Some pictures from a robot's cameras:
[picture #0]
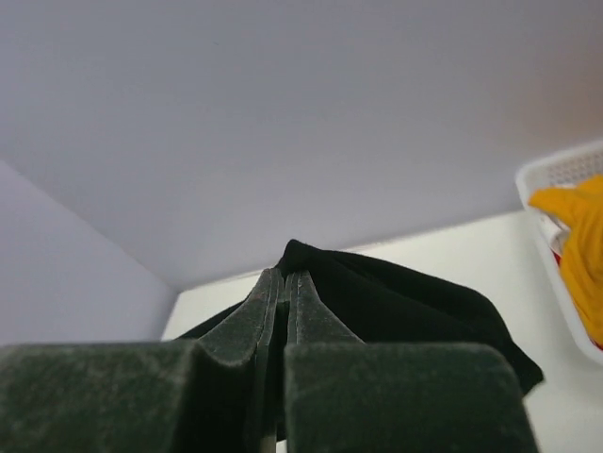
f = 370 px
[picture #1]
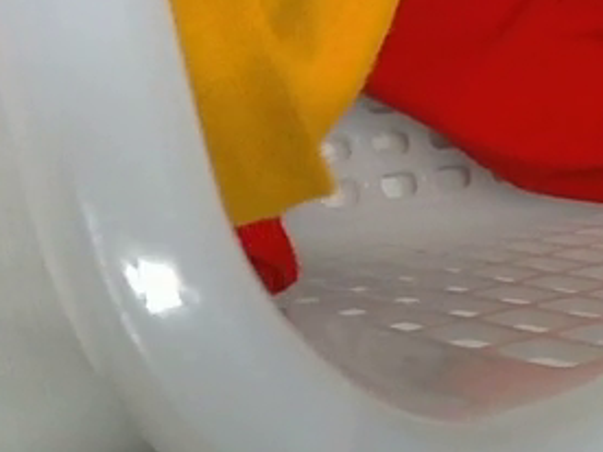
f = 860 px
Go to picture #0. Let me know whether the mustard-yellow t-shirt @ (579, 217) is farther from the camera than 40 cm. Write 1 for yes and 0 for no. 1
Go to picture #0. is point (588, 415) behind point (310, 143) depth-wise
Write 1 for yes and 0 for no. 0
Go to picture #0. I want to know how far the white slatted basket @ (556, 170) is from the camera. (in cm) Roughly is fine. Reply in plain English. Approximately 58 cm.
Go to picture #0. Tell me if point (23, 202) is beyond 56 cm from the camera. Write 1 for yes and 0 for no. 1
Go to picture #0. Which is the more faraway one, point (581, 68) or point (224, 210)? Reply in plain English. Farther: point (224, 210)
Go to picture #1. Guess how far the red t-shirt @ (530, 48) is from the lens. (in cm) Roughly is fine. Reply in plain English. About 19 cm.
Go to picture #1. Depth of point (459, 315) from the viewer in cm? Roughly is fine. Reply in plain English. Somewhere near 13 cm.
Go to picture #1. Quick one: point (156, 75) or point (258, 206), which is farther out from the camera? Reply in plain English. Looks like point (258, 206).
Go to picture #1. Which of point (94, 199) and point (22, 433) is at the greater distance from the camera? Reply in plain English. Point (22, 433) sits farther back.
